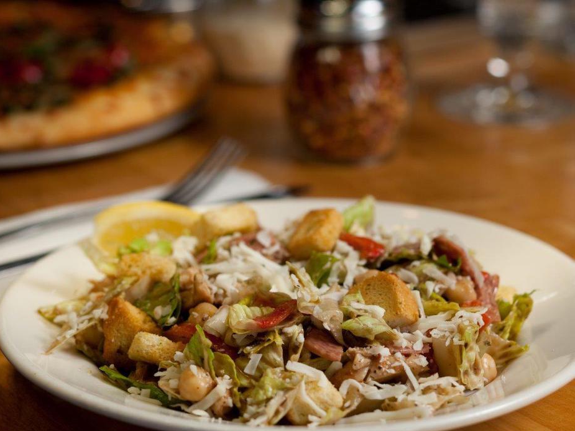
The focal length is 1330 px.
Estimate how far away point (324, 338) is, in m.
0.510
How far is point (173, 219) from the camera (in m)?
0.630
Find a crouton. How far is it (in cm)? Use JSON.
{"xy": [124, 331], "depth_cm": 52.8}
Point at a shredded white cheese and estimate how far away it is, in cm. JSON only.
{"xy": [308, 372], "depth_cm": 49.1}
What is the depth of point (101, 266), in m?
0.615
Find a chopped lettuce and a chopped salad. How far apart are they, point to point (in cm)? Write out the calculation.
Chopped lettuce: at (140, 385), depth: about 51.1 cm
Chopped salad: at (294, 318), depth: about 51.0 cm
Offset in the image plane: about 6.5 cm
Depth offset = 51.1 - 51.0 = 0.1 cm
Distance = sqrt(offset in the image plane^2 + depth offset^2) = sqrt(6.5^2 + 0.1^2) = 6.5 cm
